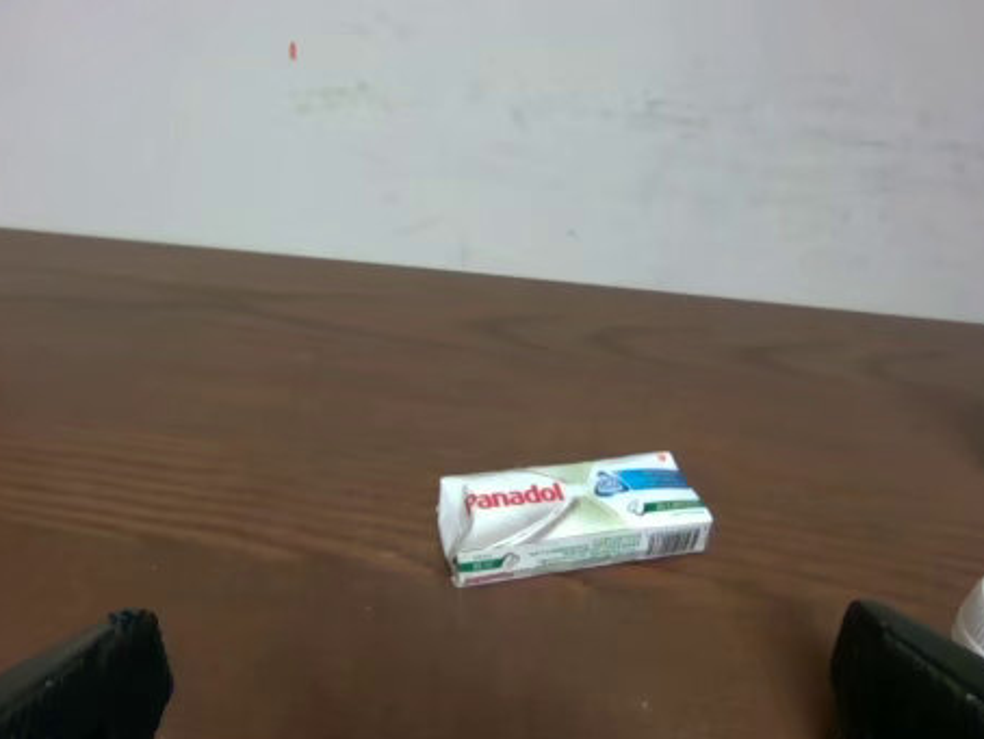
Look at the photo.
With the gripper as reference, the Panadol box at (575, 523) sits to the right.
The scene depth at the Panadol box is three hundred sixteen millimetres.
